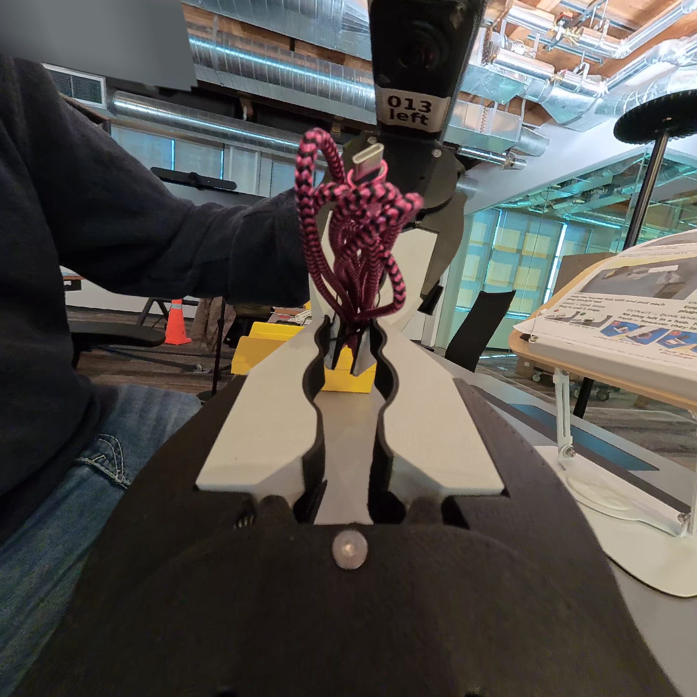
* **the tilted instruction sheet at (622,301) z distance from camera (centimeters):** 37
* **depth of the point at (607,125) (centimeters):** 281
* **range to the point at (664,131) (centimeters):** 143
* **estimated depth of the point at (59,435) (centimeters):** 27
* **the point at (575,693) z-depth (centimeters):** 4
